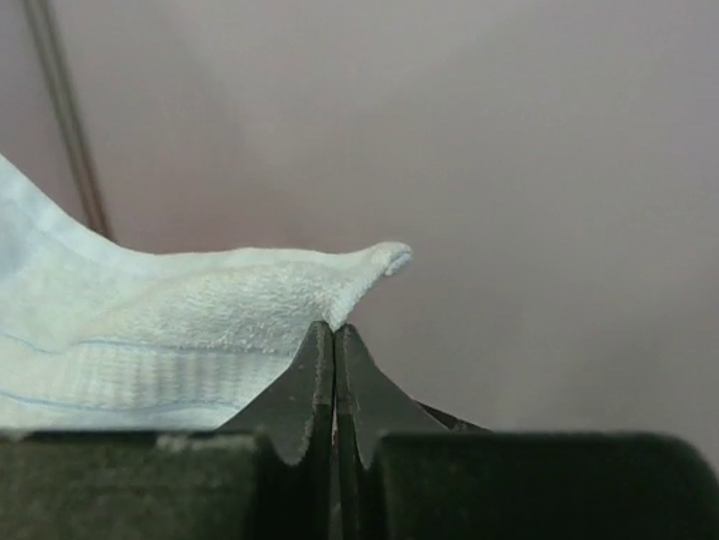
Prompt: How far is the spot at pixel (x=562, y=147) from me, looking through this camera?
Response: 551 millimetres from the camera.

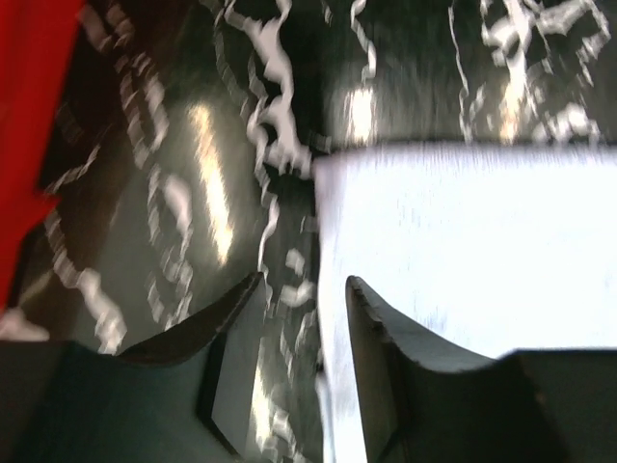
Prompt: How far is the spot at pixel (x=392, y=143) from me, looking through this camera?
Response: 169 millimetres from the camera.

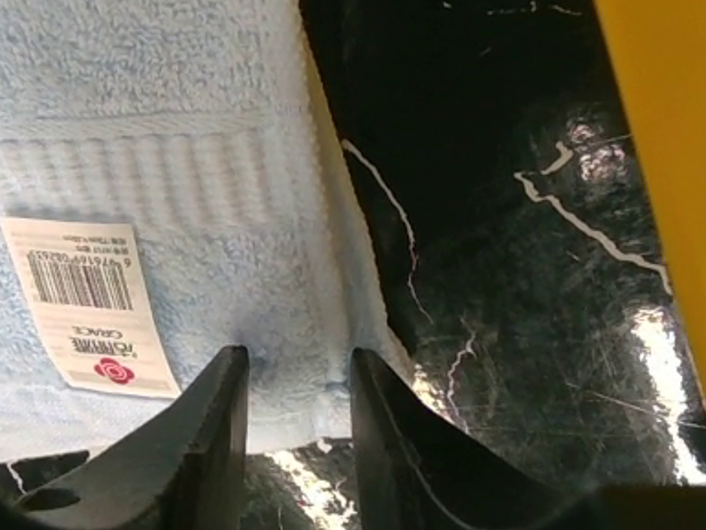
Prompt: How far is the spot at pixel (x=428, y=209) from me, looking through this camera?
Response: 137 millimetres from the camera.

